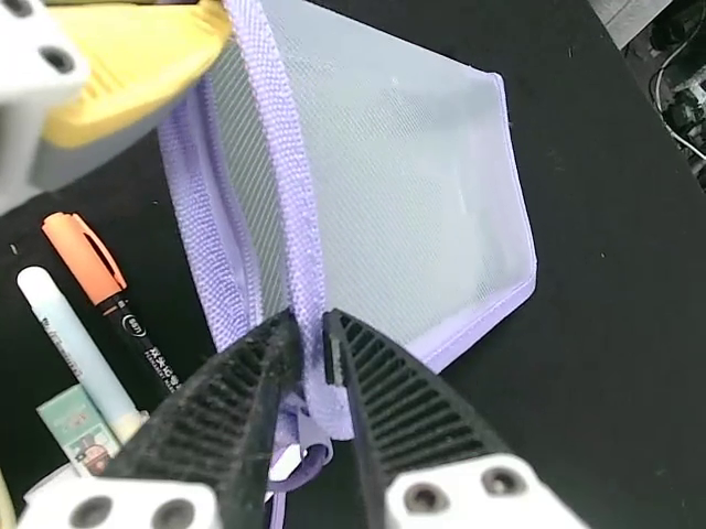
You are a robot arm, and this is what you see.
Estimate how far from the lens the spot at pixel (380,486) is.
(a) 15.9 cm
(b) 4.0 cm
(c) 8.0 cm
(c) 8.0 cm
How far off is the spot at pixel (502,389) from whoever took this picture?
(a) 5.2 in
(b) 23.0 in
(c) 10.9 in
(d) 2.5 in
(c) 10.9 in
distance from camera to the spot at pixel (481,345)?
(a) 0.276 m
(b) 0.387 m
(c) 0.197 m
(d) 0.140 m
(a) 0.276 m
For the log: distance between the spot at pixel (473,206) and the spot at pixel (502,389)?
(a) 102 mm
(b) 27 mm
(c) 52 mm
(a) 102 mm
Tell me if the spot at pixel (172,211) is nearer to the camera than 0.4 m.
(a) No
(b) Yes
(b) Yes
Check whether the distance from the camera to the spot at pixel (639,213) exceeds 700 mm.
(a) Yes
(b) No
(b) No
